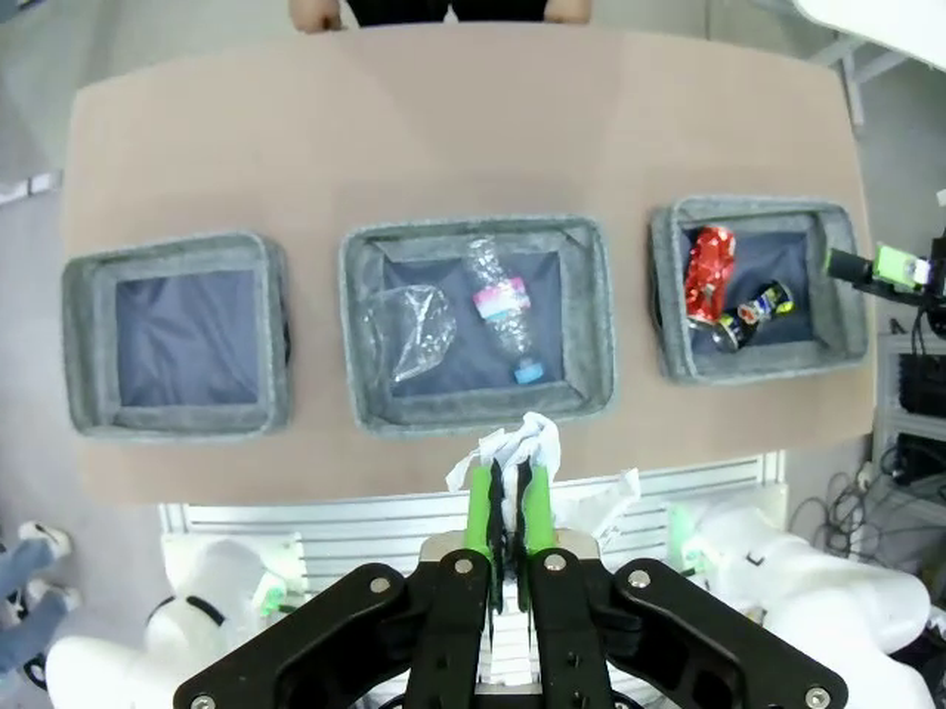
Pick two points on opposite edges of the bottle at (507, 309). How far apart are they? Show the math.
Real size ≈ 5.5 cm
Edge pixels: (483, 320), (529, 300)
Size in the image = √((529 − 483)² + (320 − 300)²) = 50 px
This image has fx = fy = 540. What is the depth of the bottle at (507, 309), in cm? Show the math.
Distance = focal length × real size ÷ size in the image = 540 × 5.5 ÷ 50 = 59.4 cm
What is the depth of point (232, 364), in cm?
60.1
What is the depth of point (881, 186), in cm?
161.6
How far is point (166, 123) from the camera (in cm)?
57.9
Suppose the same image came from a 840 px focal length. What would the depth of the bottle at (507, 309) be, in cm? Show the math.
Distance = focal length × real size ÷ size in the image = 840 × 5.5 ÷ 50 = 92.4 cm
